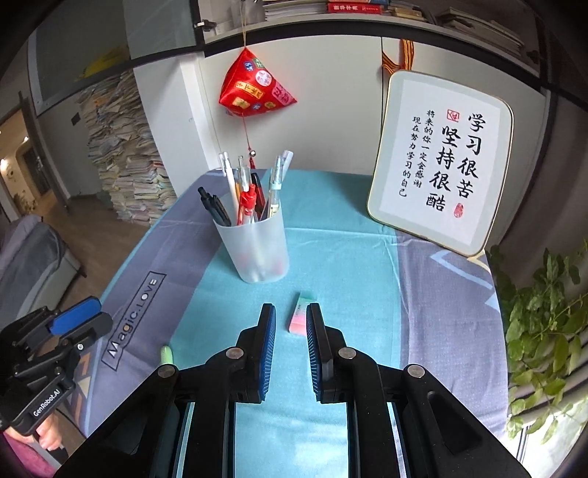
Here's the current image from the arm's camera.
So how far away from us is the point at [315, 311] in this picture?
A: 6 cm
B: 11 cm
Answer: B
Depth comparison between the point at [302, 444] and the point at [247, 151]: which is farther?
A: the point at [247, 151]
B: the point at [302, 444]
Answer: A
Which one is more distant from the lens: the point at [122, 203] or the point at [260, 129]?
A: the point at [122, 203]
B: the point at [260, 129]
Answer: A
How far away from the viewer does the point at [185, 325] sit?
A: 24 cm
B: 46 cm
Answer: A
Give me the range from the camera to the point at [176, 427].
A: 5 cm
B: 2 cm
C: 8 cm
D: 3 cm
Answer: A
Can you measure the point at [176, 427] to the point at [260, 129]?
A: 140 cm
B: 71 cm
C: 555 cm
D: 279 cm
Answer: B
what is distance between the point at [247, 151] and the point at [185, 325]
A: 32 cm
B: 17 cm
C: 9 cm
D: 61 cm
Answer: D
